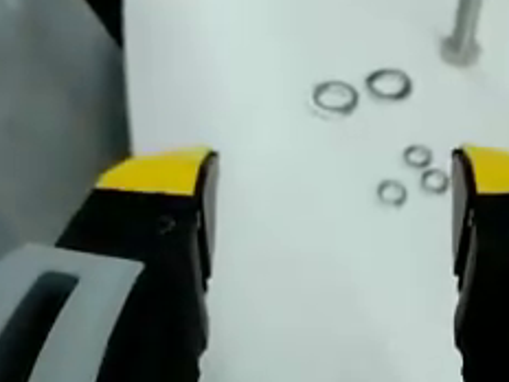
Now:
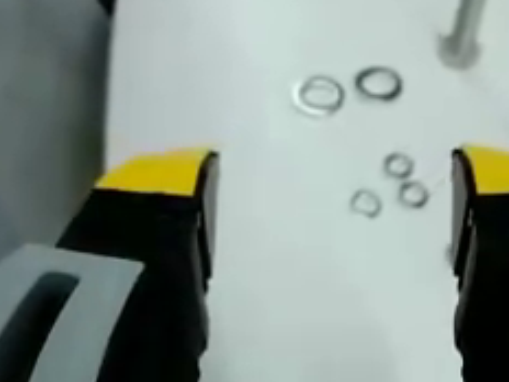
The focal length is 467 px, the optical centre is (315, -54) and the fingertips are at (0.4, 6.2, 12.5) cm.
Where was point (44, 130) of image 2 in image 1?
[56, 162]
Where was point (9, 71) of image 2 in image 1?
[10, 104]
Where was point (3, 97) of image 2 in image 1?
[3, 130]
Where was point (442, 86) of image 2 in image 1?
[448, 83]
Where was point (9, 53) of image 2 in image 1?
[11, 89]
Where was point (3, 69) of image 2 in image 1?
[3, 103]
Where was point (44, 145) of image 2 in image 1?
[57, 176]
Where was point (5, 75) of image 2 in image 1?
[5, 109]
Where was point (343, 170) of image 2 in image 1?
[358, 167]
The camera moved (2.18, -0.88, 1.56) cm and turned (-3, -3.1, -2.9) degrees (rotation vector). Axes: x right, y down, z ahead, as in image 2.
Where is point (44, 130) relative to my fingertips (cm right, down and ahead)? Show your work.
Same point in image 1: (56, 162)
Lens distortion: too large to triangulate
Estimated depth ≈ 23.9 cm
Right of the camera ≈ -16.9 cm
Down from the camera ≈ 11.5 cm
From the fingertips = (right, down, depth) - fingertips = (-16.9, 11.5, 23.9) - (0.4, 6.2, 12.5) = (-17.3, 5.3, 11.4) cm
If I closed now, would that point be between the fingertips? no
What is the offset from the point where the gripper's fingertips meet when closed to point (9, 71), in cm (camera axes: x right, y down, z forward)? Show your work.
Same point in image 1: (10, 104)
Lens distortion: too large to triangulate
Estimated depth ≈ 23.6 cm
Right of the camera ≈ -18.9 cm
Down from the camera ≈ 7.7 cm
From the fingertips = (right, down, depth) - fingertips = (-18.9, 7.7, 23.6) - (0.4, 6.2, 12.5) = (-19.3, 1.5, 11.1) cm
If I closed now, would that point be between the fingertips? no
